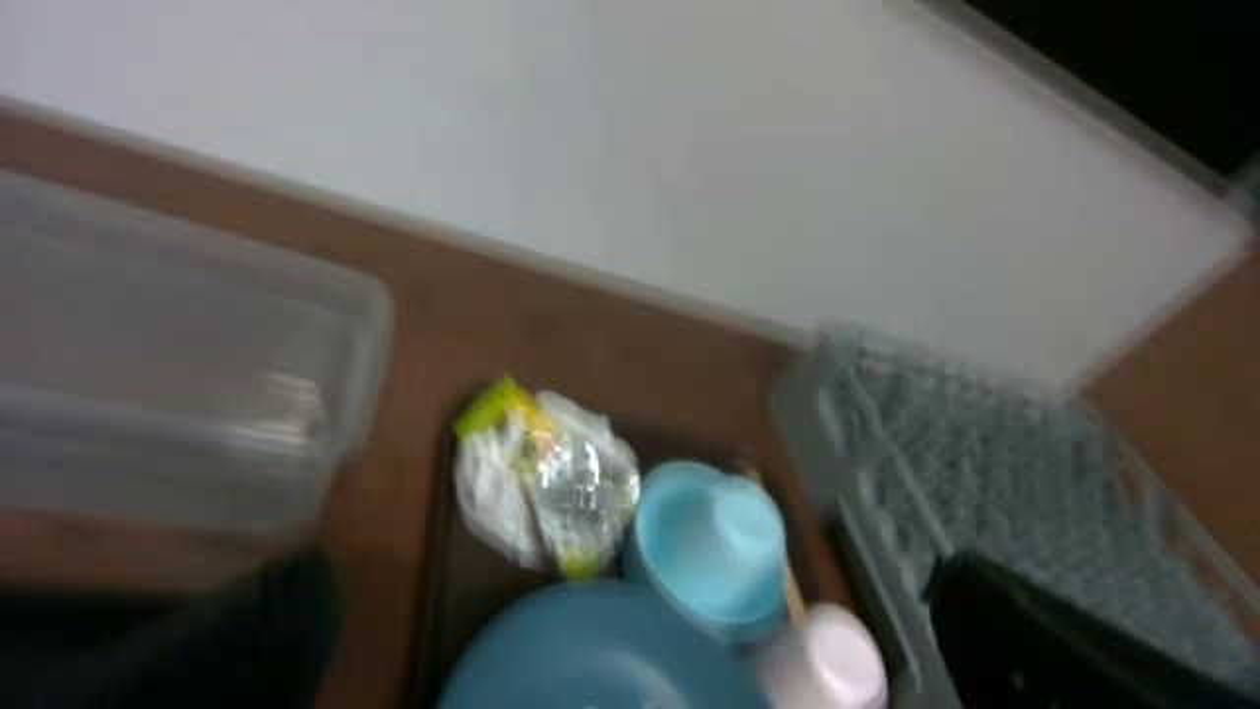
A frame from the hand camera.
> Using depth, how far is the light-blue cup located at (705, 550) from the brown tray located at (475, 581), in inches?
Just about 5.6in.
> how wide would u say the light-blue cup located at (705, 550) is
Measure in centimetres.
Something like 10.5cm.
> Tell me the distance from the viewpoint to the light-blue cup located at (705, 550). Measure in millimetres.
403mm.
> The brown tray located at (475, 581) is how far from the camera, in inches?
Approximately 15.1in.
